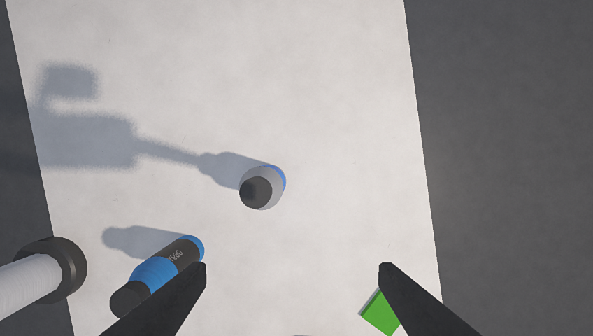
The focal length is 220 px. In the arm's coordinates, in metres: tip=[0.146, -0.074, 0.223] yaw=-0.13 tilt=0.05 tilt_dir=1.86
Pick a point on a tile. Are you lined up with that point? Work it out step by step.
Tile: pixel (380, 315)
Going straight down, the gripper lands at: (296, 197)
Gap right in the image ≈ 0.121 m
Gap up in the image ≈ -0.166 m
Image right, in the arm's axes = (cos(yaw), sin(yaw)) = (cos(-0.13), sin(-0.13)) = (0.992, -0.130)
Image up, in the arm's axes = (-sin(yaw), cos(yaw)) = (0.130, 0.992)
Move = gap right * image right + gap up * image up = 0.121 * (0.992, -0.130) + (-0.166) * (0.130, 0.992) = (0.098, -0.180) m
New position = tip + move = (0.146, -0.074) + (0.098, -0.180) = (0.244, -0.254) m
Length of the move = sqrt(0.098^2 + (-0.180)^2) = 0.205 m
Lined up (within 0.02 m)? 0.205 >= 0.02, so no
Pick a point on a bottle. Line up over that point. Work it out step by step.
Bottle: pixel (261, 188)
Going straight down, the gripper lands at: (296, 197)
Gap right in the image ≈ -0.032 m
Gap up in the image ≈ 0.027 m
Image right, in the arm's axes = (cos(yaw), sin(yaw)) = (cos(-0.13), sin(-0.13)) = (0.992, -0.130)
Image up, in the arm's axes = (-sin(yaw), cos(yaw)) = (0.130, 0.992)
Move = gap right * image right + gap up * image up = -0.032 * (0.992, -0.130) + 0.027 * (0.130, 0.992) = (-0.028, 0.031) m
New position = tip + move = (0.146, -0.074) + (-0.028, 0.031) = (0.118, -0.043) m
Length of the move = sqrt((-0.028)^2 + 0.031^2) = 0.042 m
Lined up to begin with (within 0.02 m)? 0.042 >= 0.02, so no
